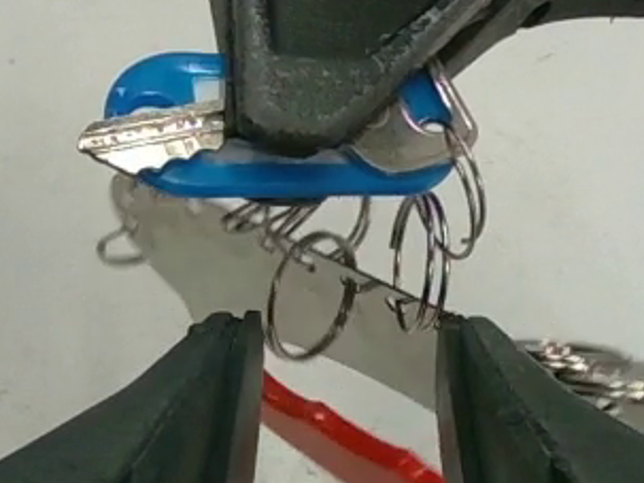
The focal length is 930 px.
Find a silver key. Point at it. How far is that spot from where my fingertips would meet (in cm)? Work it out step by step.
Where the fingertips would meet: pixel (346, 335), depth ≈ 14.9 cm
Silver key: pixel (143, 139), depth ≈ 11.3 cm
Forward = object depth - fingertip depth = 11.3 - 14.9 = -3.6 cm
Right of the fingertips ≈ -2.4 cm
Down from the fingertips ≈ -2.8 cm
Distance = sqrt(forward^2 + right^2 + down^2) = sqrt((-3.6)^2 + (-2.4)^2 + (-2.8)^2) = 5.2 cm
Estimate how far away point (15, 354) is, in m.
0.45
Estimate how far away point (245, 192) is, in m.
0.12
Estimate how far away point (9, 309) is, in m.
0.47
